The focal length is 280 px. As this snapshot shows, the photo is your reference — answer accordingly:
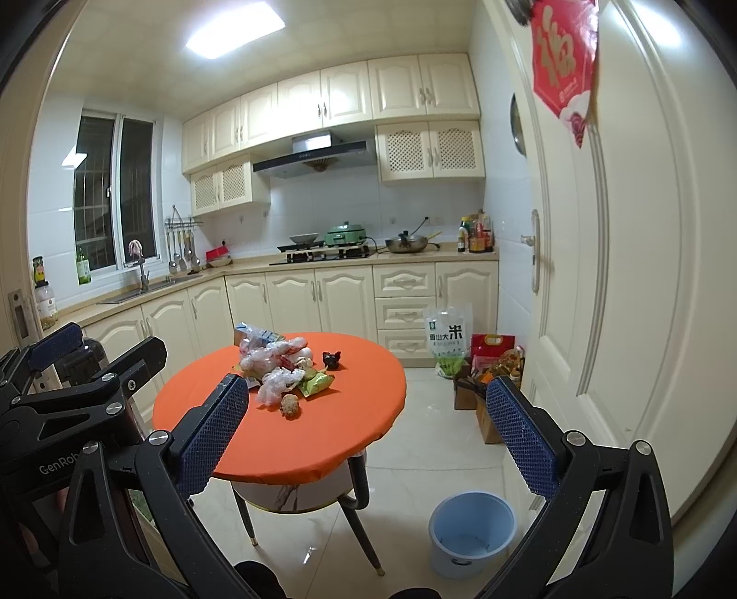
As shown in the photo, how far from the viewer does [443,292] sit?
1.767 metres

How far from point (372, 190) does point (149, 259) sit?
6.448 feet

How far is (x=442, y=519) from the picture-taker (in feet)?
2.028

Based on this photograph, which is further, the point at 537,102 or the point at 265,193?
the point at 265,193

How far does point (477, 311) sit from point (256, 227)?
2.031 meters

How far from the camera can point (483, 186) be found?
187.2 cm

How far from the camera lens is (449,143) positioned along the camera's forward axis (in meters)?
1.734

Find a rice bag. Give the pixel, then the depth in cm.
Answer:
[448,339], 171.9 cm

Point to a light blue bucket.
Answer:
(472, 532)

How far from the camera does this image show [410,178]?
1851 millimetres

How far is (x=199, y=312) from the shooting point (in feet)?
5.741

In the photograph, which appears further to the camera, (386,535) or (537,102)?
(386,535)

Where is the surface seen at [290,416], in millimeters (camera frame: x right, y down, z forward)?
(-128, 208, 445)

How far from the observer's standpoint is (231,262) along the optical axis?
2542 mm

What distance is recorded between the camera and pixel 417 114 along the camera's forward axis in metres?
1.642

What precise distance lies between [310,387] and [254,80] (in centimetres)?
239.7

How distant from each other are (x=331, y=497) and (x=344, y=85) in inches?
91.26

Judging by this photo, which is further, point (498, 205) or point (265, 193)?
point (265, 193)

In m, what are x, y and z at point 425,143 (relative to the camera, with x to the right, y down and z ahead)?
(0.426, -1.080, 1.766)
